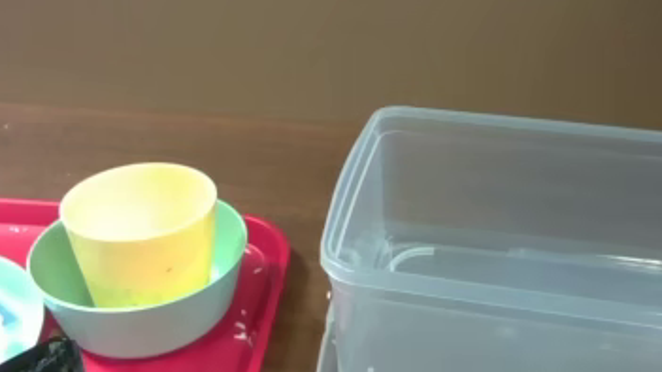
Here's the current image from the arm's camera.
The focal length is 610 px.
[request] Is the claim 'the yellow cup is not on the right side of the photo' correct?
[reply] Yes.
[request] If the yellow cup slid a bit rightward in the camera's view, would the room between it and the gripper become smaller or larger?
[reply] Smaller.
